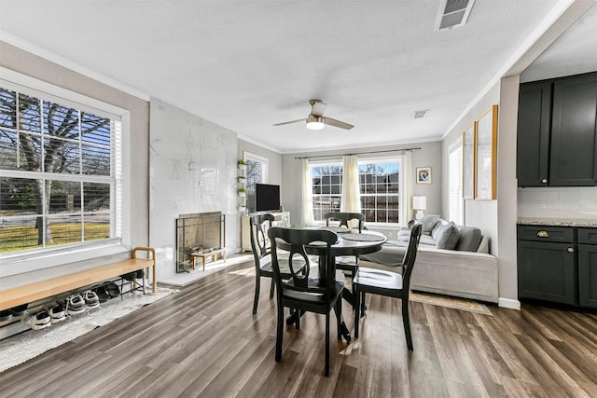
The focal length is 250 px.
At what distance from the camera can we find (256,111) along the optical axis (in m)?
4.00

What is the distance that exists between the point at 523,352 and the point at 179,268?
417 centimetres

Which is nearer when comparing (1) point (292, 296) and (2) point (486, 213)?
(1) point (292, 296)

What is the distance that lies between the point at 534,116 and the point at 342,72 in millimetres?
2275

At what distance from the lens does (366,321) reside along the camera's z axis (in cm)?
246

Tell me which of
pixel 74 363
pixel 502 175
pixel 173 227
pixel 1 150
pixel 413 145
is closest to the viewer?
pixel 74 363

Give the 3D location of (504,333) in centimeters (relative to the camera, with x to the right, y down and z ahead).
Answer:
(186, 121, 223)

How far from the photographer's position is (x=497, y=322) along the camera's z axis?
2426 millimetres

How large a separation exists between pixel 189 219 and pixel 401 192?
4.80 metres

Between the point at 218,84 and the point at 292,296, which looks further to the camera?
the point at 218,84

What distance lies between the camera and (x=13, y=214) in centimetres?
224

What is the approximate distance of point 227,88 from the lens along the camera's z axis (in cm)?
316

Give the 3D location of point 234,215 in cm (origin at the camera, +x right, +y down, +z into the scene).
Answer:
(-137, 36, 529)

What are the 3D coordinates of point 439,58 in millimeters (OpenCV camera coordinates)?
(1409, -1405, 2461)

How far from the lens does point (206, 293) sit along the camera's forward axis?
3.18m

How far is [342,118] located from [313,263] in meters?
2.60

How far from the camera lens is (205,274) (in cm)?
390

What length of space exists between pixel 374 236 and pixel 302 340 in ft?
3.91

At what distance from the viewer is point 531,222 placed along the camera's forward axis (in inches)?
110

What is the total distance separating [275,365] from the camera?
180 cm

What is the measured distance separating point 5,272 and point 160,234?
5.17ft

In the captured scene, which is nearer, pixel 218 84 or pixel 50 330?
pixel 50 330

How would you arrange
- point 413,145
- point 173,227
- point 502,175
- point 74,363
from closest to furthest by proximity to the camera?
point 74,363, point 502,175, point 173,227, point 413,145
